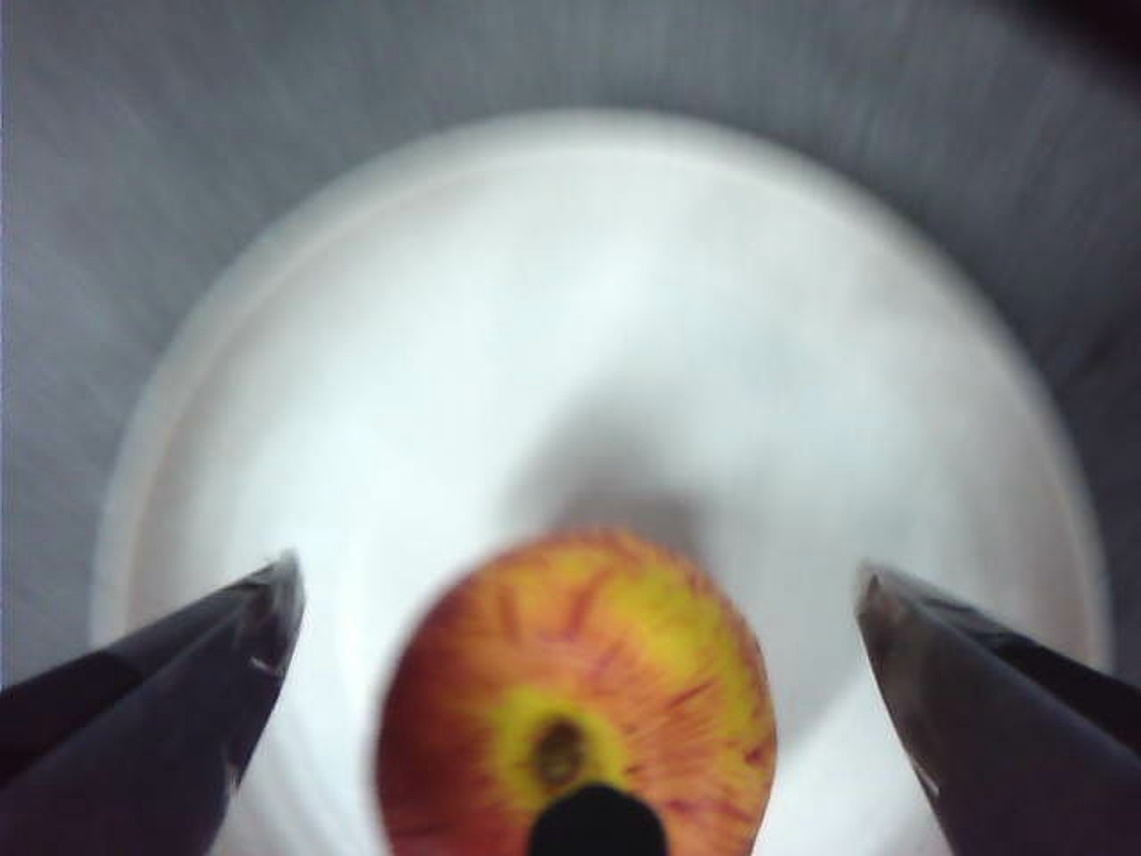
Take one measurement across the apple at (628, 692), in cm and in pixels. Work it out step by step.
True span ≈ 5.9 cm
Edges: (387, 692), (769, 692)
Span in pixels = 769 - 387 = 382 px
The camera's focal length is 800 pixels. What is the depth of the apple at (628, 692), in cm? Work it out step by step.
Depth = focal length · true span / span in pixels = 800 · 5.9 / 382 = 12.4 cm
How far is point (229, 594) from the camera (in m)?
0.112
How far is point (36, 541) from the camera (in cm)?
20.4
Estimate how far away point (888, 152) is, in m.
0.189
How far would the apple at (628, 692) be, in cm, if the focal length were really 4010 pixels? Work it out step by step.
Depth = focal length · true span / span in pixels = 4010 · 5.9 / 382 = 61.9 cm
